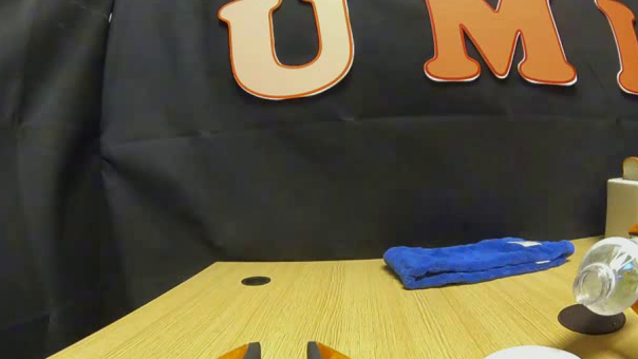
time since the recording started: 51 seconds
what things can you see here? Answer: a table, a folded towel, a clear container, a white round thing, a dark curtain, big cut-out letters and gripper tips
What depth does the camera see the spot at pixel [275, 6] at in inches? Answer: About 26.5 inches from the camera.
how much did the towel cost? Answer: can't tell from the photo
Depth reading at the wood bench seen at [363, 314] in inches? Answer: That's 17.3 inches.
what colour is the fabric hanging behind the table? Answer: black
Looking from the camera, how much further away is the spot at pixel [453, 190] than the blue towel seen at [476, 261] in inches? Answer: Estimated 4.6 inches.
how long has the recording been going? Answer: 51 seconds
